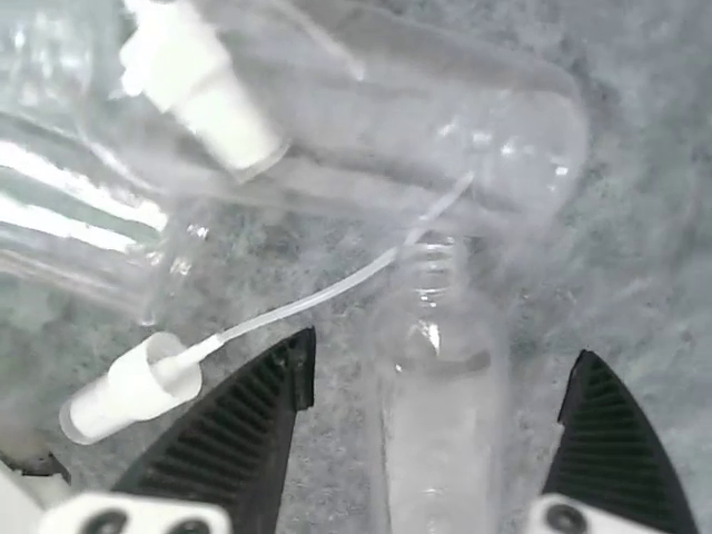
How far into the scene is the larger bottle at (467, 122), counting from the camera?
Roughly 13.7 centimeters.
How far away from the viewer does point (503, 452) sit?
About 18.2 centimeters from the camera.
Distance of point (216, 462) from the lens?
Point (216, 462) sits about 8.9 centimeters away.
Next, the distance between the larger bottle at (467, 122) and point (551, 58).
Best guess: 2.6 centimeters.
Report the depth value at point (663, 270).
Estimated at 15.6 centimeters.
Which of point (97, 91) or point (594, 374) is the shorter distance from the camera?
Point (594, 374) is the nearer one.
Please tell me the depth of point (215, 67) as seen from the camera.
Depth: 10.9 centimeters.
